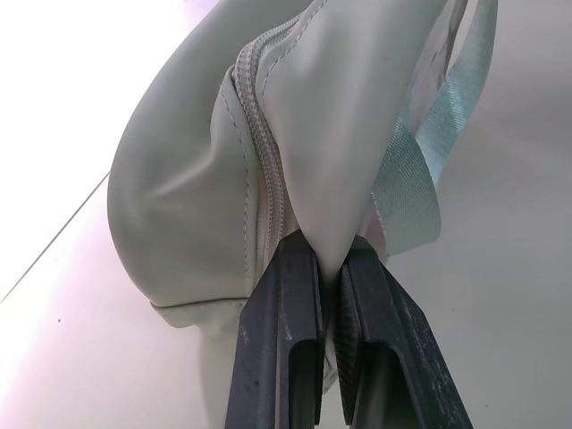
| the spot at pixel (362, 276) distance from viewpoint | 7.0 cm |
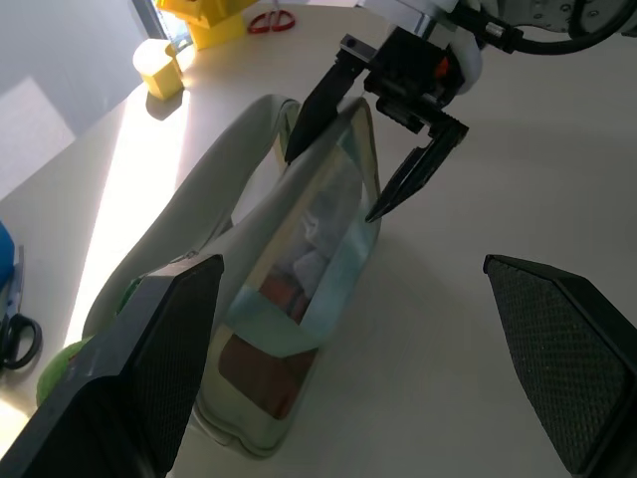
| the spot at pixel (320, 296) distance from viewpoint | 26.8 cm |
